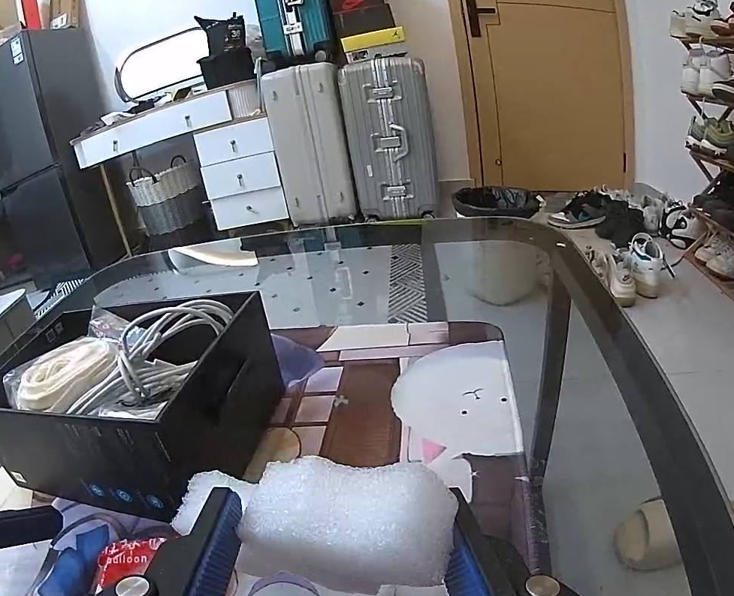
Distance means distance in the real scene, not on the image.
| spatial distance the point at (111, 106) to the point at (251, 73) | 0.98 m |
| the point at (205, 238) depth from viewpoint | 2.16 m |
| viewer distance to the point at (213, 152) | 1.89 m |
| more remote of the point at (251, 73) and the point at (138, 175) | the point at (138, 175) |
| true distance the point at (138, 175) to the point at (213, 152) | 0.73 m |
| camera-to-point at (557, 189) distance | 2.30 m |
